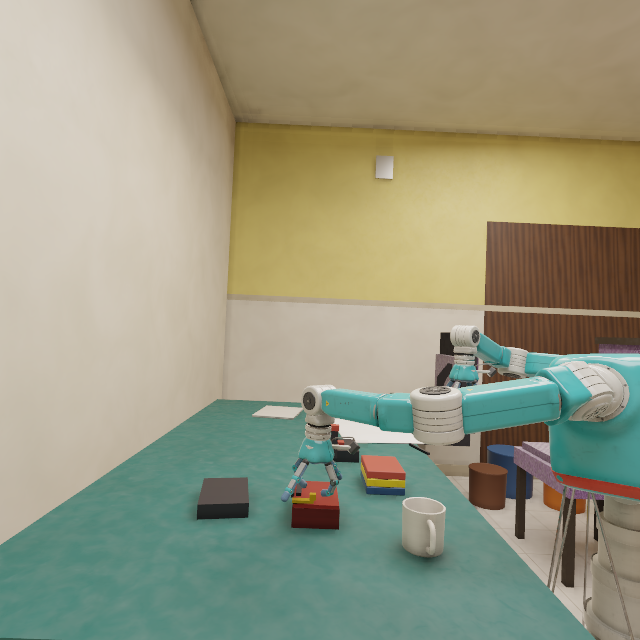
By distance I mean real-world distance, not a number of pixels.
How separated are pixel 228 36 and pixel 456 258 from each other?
240.5cm

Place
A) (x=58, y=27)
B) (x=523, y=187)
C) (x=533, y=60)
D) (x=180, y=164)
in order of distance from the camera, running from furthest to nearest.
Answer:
(x=523, y=187) > (x=533, y=60) > (x=180, y=164) > (x=58, y=27)

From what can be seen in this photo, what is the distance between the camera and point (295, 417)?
7.325 feet

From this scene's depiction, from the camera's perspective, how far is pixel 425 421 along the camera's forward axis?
0.750 m

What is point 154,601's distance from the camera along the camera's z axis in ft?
2.262

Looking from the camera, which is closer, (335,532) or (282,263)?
(335,532)

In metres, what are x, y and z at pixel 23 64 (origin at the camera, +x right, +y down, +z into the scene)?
(-0.764, -0.658, 1.086)

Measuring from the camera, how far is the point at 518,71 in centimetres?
285.6

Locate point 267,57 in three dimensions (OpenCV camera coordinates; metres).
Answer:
(-0.352, -1.757, 2.823)

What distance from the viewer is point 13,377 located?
1.099 m

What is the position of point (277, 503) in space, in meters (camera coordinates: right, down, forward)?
(-0.111, 0.481, 1.104)

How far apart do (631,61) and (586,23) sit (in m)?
0.569

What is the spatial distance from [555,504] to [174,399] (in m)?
2.686

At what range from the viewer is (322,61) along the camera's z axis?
2840 mm

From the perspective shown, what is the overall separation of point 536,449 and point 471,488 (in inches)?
31.66

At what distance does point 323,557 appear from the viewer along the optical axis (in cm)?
84.8

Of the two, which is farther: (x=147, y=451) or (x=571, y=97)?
(x=571, y=97)

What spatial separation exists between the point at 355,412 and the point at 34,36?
4.216ft

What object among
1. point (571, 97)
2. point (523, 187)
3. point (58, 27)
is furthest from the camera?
point (523, 187)

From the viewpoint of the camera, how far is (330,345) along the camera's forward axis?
366.2 cm

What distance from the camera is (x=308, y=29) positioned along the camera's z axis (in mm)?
2546

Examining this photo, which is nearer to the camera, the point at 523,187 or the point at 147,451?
the point at 147,451

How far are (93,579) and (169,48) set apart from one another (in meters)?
2.271
